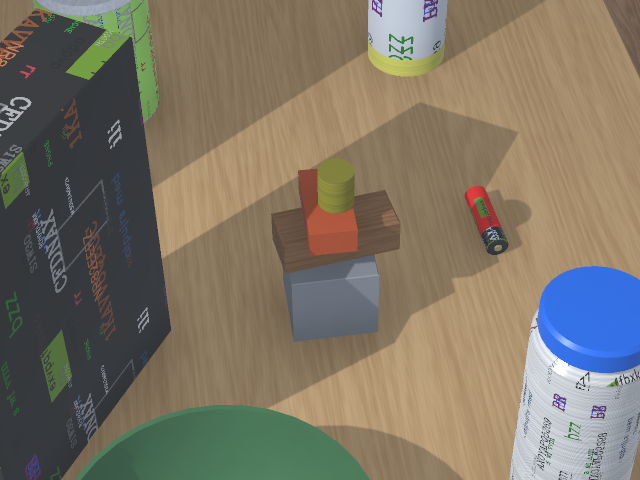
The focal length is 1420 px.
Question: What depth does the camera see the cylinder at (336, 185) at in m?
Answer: 0.775 m

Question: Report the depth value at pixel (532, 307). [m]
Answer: 0.861 m

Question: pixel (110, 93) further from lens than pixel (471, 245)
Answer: No

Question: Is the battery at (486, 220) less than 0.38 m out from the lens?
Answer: No

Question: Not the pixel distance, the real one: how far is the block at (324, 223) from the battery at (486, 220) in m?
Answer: 0.149 m

